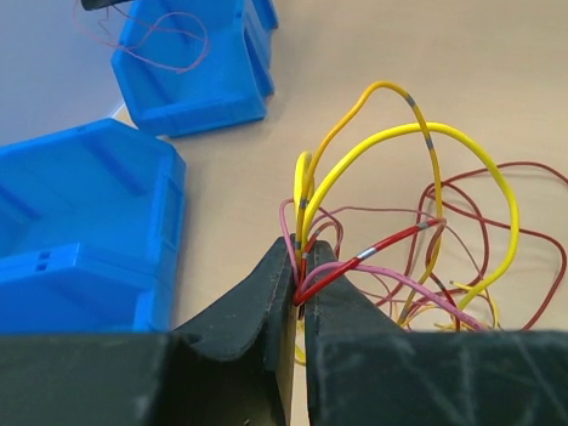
So how far away from us is the small bin @ x=204, y=79 in this picture? [inches] Format: JSON
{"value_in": 25.0}
Tell me if the surface at x=34, y=313 is farther away than the surface at x=45, y=22. Format: JSON
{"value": false}
Work out how far the surface at x=459, y=283 is from the camera's viewpoint. [inches] Format: JSON
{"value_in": 15.2}
Estimate the true distance between the small bin @ x=204, y=79 and the surface at x=98, y=222. [inches] Format: JSON
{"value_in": 9.1}
As seen in the photo, which lies farther from the camera: the surface at x=528, y=60 or the surface at x=23, y=233? Format: JSON
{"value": "surface at x=23, y=233"}
How far is the surface at x=177, y=169 from where the picture was taken? [inches] Format: JSON
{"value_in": 19.8}
